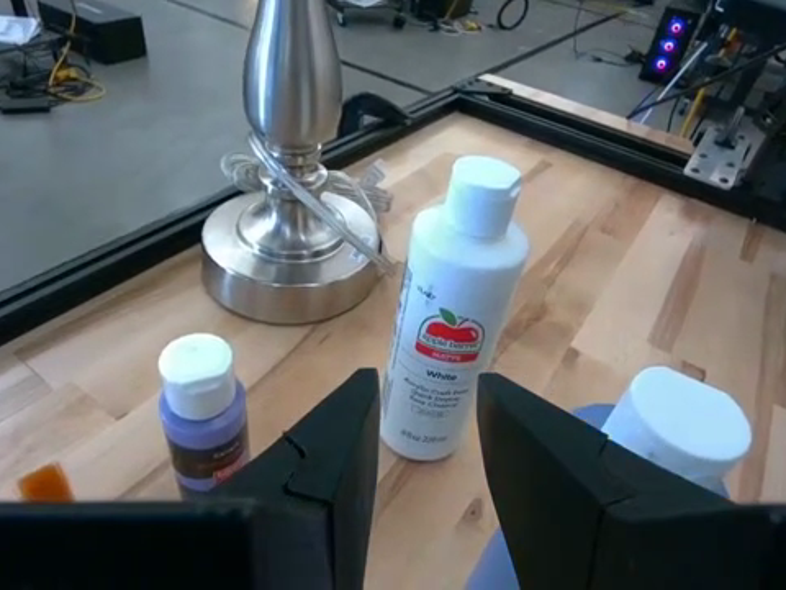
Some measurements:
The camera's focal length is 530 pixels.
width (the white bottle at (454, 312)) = 1.8 inches
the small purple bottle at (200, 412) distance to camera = 7.8 inches
